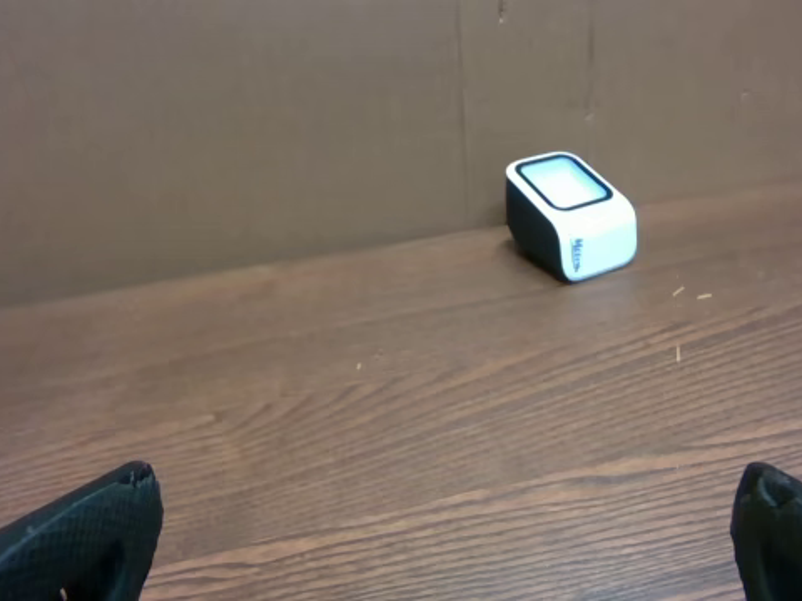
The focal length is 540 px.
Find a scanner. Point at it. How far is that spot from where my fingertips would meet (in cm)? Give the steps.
Where the fingertips would meet: pixel (433, 494), depth ≈ 9.5 cm
Scanner: pixel (572, 216), depth ≈ 49.1 cm
Forward = object depth - fingertip depth = 49.1 - 9.5 = 39.6 cm
Right of the fingertips ≈ 12.1 cm
Down from the fingertips ≈ -11.2 cm
Total distance = √(forward² + right² + down²) = √(39.6² + 12.1² + (-11.2)²) = 42.9 cm
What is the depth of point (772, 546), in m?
0.076
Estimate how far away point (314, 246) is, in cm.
62.9
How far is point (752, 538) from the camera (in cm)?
8.1
